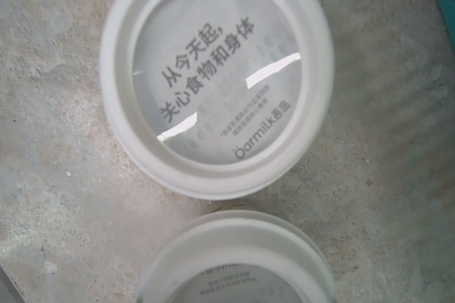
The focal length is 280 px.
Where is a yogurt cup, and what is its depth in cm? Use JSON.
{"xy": [219, 51], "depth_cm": 8.3}
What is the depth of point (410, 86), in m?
0.162
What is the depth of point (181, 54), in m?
0.083
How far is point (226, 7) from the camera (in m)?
0.080
